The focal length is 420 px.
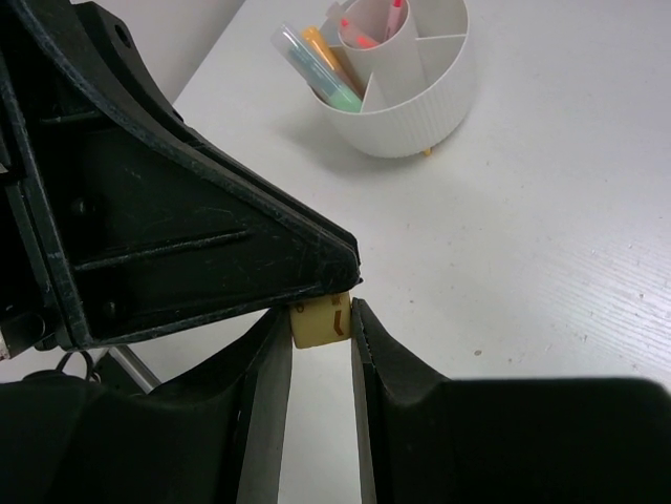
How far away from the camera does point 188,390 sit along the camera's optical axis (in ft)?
0.235

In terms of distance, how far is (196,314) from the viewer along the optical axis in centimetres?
12.3

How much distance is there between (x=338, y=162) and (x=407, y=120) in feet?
0.401

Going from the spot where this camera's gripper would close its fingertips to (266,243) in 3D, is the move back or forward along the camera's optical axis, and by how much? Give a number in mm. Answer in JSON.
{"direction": "back", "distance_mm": 23}

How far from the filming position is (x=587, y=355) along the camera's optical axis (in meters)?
0.306

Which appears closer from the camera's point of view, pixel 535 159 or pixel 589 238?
pixel 589 238

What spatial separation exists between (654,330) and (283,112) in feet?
1.410

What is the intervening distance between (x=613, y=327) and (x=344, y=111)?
268mm

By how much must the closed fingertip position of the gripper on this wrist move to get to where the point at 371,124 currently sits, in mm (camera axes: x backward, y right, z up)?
(-199, 34, 129)

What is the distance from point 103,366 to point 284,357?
1.503 ft

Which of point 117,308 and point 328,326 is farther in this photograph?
point 328,326

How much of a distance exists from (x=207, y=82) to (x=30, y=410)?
63.2 cm

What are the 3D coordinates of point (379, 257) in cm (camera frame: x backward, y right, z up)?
(-39.7, 4.0, -0.3)

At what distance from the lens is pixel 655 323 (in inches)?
11.65

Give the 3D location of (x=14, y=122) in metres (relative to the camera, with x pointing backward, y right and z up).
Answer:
(-0.100, -0.079, 0.032)

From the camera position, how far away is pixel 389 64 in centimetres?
34.1

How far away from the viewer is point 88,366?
48.5 cm

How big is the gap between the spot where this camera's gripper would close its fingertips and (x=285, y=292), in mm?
24

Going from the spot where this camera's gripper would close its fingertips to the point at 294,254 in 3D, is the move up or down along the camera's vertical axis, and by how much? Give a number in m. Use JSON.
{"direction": "up", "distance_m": 0.019}

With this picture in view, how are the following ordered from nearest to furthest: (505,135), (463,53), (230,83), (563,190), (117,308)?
(117,308)
(463,53)
(563,190)
(505,135)
(230,83)

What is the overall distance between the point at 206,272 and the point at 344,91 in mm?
286

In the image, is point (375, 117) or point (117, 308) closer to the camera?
point (117, 308)

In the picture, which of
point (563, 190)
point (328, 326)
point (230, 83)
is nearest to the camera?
point (328, 326)

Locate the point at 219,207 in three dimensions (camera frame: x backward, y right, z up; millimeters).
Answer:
(-122, -35, 14)

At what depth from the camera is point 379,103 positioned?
362 mm

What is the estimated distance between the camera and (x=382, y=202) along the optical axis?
0.415 metres

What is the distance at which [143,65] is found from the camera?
0.136 metres
